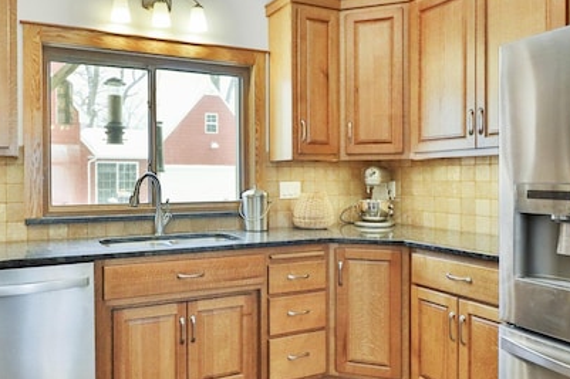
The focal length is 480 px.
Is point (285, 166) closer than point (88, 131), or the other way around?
point (88, 131)

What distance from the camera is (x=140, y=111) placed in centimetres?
290

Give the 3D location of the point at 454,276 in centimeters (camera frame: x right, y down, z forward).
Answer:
(80, 41, 238)

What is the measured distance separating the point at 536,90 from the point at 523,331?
872 millimetres

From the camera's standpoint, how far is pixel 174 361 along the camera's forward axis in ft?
7.68

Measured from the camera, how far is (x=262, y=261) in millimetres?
2583

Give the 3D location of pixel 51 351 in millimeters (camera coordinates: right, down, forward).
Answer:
(-1009, 700, 2017)

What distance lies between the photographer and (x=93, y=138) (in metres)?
2.77

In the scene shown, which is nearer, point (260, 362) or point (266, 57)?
point (260, 362)

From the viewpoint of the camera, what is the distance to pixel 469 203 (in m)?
3.00

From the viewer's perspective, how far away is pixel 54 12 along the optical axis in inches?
100

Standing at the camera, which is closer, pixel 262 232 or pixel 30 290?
pixel 30 290

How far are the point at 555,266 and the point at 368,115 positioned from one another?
5.15ft

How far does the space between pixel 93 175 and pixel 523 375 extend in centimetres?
233

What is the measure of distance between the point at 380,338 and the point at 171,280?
1.22 meters

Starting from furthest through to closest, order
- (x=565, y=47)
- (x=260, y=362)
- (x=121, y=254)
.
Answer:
(x=260, y=362), (x=121, y=254), (x=565, y=47)

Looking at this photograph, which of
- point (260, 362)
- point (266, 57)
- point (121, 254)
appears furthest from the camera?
point (266, 57)

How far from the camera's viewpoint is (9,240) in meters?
2.46

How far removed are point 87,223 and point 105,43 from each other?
1035 mm

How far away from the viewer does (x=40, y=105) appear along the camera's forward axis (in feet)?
8.24

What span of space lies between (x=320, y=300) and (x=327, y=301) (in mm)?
48

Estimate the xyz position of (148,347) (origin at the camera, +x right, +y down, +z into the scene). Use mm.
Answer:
(-658, 757, 2279)

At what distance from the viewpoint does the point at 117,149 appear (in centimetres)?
284
